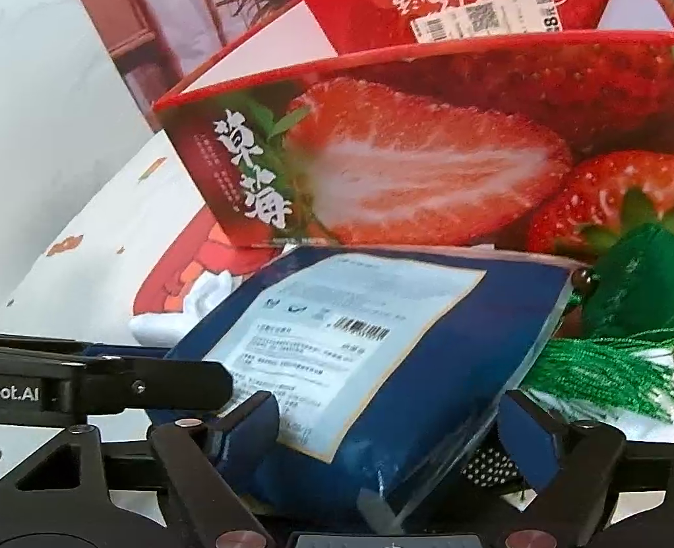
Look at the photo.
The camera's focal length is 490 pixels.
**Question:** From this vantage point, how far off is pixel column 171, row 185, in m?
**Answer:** 0.52 m

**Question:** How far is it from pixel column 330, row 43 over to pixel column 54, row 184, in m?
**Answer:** 1.04 m

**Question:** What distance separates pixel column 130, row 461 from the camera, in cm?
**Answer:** 9 cm

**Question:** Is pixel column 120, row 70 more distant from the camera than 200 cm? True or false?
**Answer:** false

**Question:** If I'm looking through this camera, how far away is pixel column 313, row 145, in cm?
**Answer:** 27 cm

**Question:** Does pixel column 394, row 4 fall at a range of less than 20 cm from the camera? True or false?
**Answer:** false

